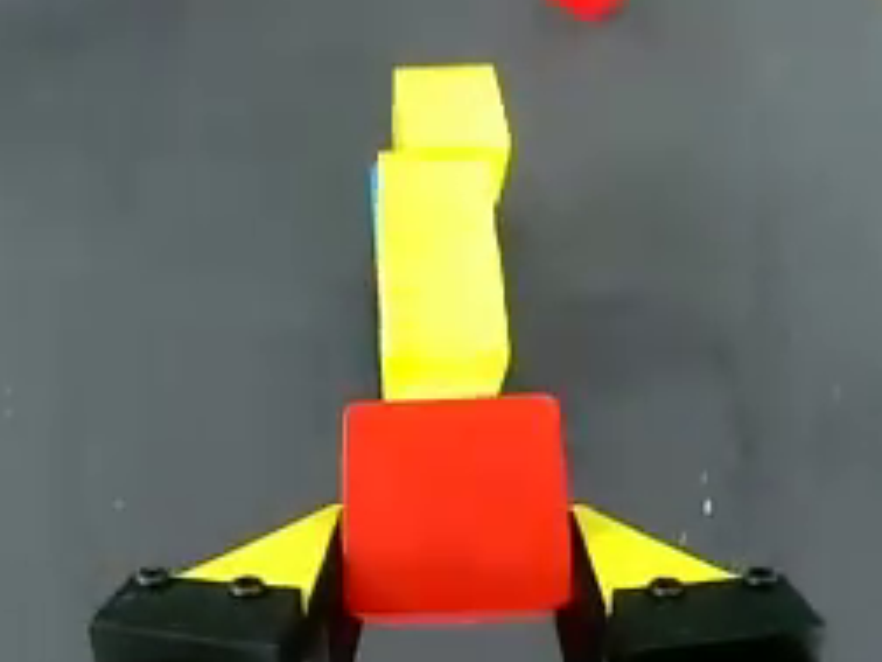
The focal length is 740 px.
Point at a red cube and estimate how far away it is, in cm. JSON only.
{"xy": [456, 499], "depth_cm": 10.3}
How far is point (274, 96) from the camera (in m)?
0.317
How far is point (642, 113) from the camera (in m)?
0.331
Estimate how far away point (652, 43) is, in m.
0.358
